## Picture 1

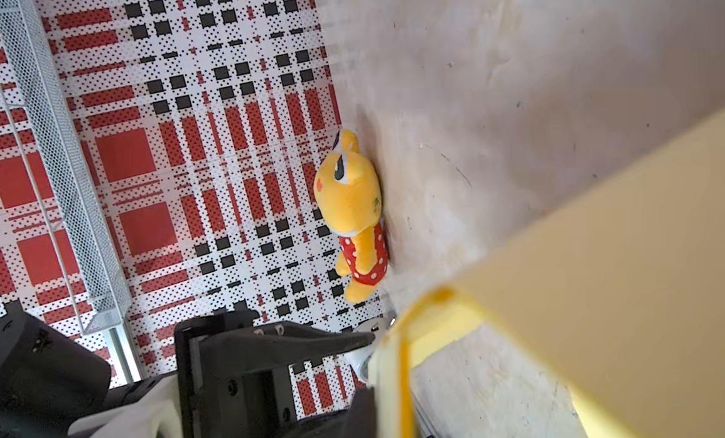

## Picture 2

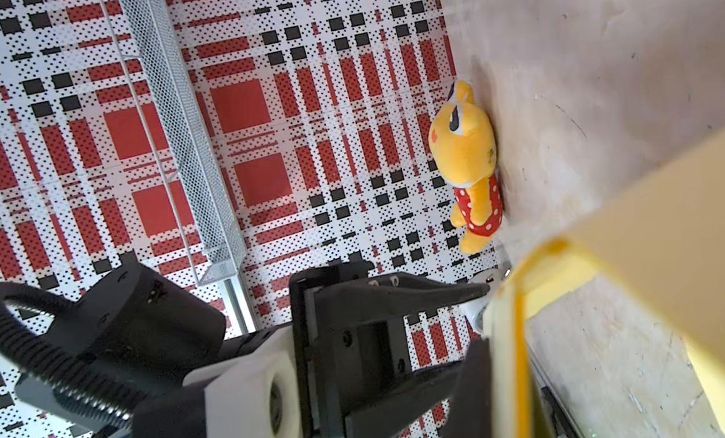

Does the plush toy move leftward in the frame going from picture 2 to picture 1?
yes
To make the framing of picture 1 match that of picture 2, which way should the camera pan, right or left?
left
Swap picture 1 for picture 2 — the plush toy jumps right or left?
right
